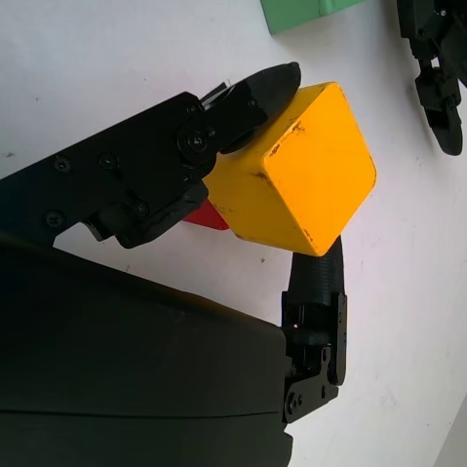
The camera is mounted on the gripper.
[request] Does the yellow block measure wider than 0.13 meters across?
A: Yes B: No
[reply] B
